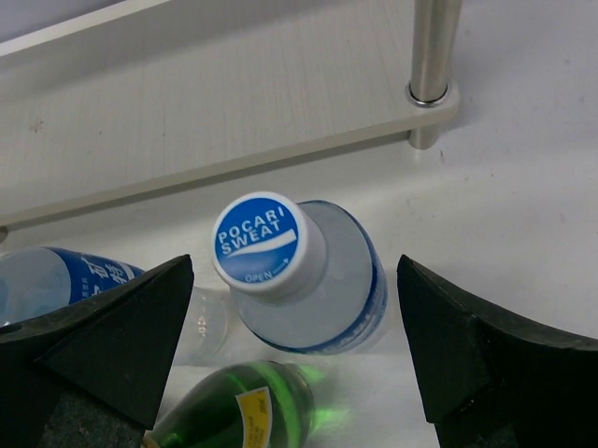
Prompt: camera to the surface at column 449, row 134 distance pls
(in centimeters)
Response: Around 32.0 centimeters.

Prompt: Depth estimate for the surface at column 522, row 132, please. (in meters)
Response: Around 0.306 meters.

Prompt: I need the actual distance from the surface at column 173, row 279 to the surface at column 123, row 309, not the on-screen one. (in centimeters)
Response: Around 3.4 centimeters.

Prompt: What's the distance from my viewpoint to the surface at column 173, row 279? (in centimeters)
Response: Around 12.9 centimeters.

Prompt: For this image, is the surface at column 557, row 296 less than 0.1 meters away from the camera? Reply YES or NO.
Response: NO.

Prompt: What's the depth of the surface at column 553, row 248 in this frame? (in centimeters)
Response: Around 27.2 centimeters.

